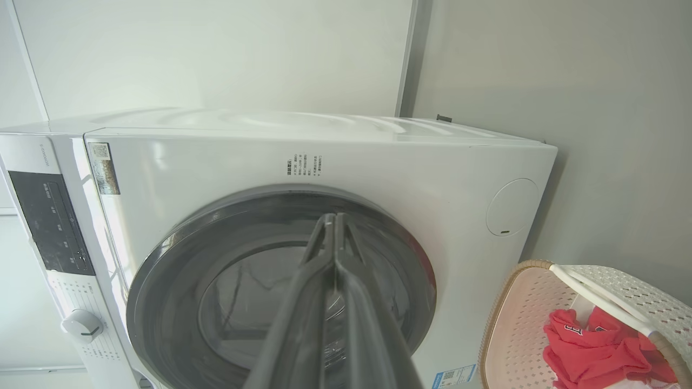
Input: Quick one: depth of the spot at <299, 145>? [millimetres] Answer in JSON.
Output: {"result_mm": 277}
